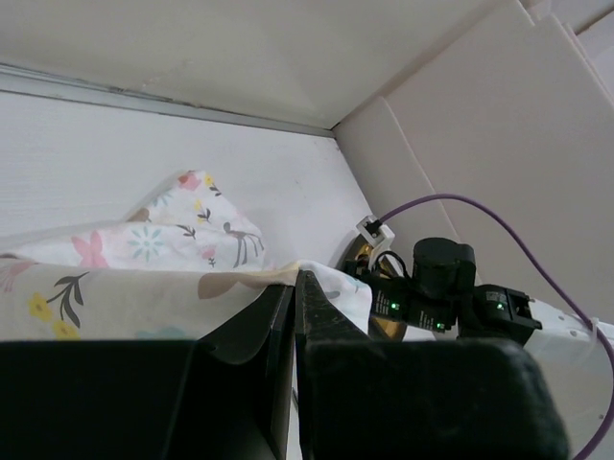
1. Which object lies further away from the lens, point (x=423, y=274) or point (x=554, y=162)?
point (x=554, y=162)
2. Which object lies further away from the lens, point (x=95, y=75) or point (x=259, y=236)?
point (x=259, y=236)
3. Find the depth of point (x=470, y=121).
84.3 cm
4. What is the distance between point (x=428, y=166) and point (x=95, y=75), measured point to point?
71.2 cm
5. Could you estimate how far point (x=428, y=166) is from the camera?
90.6 cm
